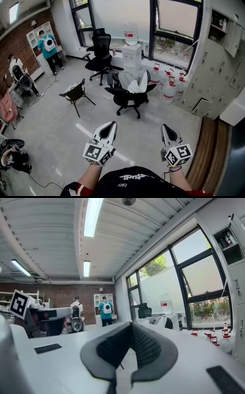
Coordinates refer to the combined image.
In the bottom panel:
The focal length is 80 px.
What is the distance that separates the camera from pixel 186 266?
1.57 meters

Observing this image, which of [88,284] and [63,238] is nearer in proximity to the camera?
[63,238]

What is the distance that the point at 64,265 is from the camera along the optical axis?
9.653 feet

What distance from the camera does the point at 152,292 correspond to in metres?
2.85

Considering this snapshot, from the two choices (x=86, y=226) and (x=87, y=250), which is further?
(x=87, y=250)

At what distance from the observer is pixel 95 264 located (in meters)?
3.32

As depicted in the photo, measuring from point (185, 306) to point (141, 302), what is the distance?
75.93 inches

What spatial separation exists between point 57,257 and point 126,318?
4.13 meters

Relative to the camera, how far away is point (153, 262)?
2627 millimetres

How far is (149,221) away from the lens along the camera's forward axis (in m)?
1.37

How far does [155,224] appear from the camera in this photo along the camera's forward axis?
143.8cm

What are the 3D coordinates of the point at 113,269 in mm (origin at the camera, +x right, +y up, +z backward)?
(-509, 1366, -3985)

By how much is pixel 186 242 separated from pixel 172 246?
0.44 m

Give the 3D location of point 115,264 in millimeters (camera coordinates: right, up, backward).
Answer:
(-332, 1447, -3467)

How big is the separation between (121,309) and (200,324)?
3722 mm

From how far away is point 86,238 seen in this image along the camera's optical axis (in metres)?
1.81

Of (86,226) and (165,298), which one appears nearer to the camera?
(86,226)
